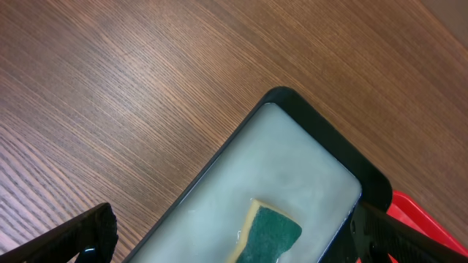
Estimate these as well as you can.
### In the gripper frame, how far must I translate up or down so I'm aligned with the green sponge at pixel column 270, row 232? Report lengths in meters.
Down 0.125 m

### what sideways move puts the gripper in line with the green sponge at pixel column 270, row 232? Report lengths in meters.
Right 0.038 m

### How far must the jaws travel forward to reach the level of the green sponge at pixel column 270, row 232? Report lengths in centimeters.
10.0 cm

